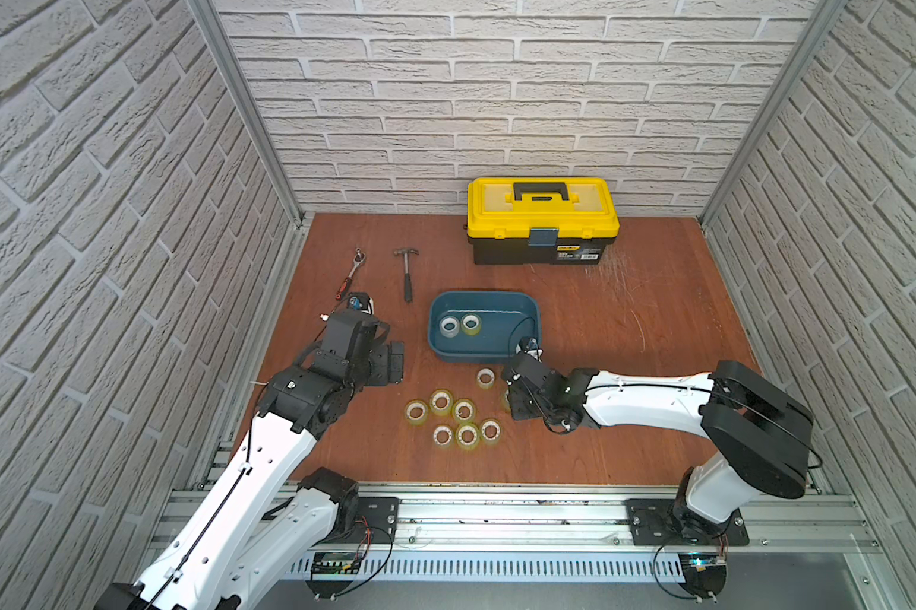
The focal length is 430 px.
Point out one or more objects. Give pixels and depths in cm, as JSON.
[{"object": "yellow tape roll two", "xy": [415, 412], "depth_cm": 87.4}, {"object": "grey claw hammer", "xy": [406, 253], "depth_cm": 114.0}]
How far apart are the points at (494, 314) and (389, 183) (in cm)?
46.9
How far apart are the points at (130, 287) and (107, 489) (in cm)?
30.2
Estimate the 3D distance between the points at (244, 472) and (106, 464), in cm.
37.4
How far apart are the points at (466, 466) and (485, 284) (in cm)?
42.7
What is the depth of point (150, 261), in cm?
71.1
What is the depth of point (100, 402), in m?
0.625
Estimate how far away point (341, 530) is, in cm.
67.2
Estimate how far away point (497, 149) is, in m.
1.100
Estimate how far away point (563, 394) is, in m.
0.646
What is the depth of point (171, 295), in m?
0.765
